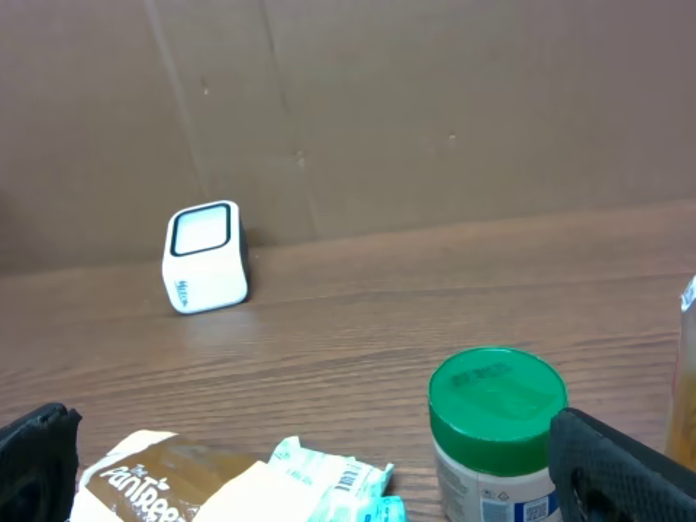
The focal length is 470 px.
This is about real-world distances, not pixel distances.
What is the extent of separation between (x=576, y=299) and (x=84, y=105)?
63.8 cm

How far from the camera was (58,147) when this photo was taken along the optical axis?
25.57 inches

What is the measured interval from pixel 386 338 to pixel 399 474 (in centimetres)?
14.2

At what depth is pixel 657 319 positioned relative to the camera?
1.262ft

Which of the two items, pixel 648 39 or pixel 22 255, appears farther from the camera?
pixel 22 255

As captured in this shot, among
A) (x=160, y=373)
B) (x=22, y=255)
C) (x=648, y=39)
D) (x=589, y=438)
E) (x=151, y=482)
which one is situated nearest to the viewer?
(x=589, y=438)

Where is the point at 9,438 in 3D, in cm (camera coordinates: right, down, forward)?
(-5.5, 2.9, 7.3)

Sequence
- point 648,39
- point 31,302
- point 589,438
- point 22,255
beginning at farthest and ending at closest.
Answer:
point 22,255, point 31,302, point 648,39, point 589,438

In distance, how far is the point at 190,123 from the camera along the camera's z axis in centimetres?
60.6

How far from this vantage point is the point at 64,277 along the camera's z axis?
701 mm

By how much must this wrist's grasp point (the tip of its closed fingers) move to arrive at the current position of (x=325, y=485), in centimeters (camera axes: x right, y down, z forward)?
(-0.8, 9.5, 17.7)

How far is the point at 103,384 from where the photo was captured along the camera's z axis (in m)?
0.434

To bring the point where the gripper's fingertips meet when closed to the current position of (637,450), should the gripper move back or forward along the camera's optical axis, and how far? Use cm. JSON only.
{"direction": "back", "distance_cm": 1.9}

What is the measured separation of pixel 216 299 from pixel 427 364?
0.832 feet

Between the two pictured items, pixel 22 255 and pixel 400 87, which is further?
pixel 22 255

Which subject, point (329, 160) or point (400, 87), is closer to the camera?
point (400, 87)

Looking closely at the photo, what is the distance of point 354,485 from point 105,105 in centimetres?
58.2

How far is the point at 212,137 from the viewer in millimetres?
610

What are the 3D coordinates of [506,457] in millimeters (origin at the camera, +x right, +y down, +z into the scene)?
(68, 84, 205)

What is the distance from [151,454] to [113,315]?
347mm

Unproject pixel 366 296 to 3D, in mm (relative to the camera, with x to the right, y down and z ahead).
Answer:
(18, 37, 493)

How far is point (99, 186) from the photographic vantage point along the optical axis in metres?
0.669

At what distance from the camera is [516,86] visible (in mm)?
533

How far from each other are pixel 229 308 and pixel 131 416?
165 mm

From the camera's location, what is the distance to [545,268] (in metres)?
0.482

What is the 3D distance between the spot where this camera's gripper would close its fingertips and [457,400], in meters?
0.151

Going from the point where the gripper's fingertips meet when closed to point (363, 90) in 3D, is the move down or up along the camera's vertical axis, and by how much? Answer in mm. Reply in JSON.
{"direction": "up", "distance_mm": 236}
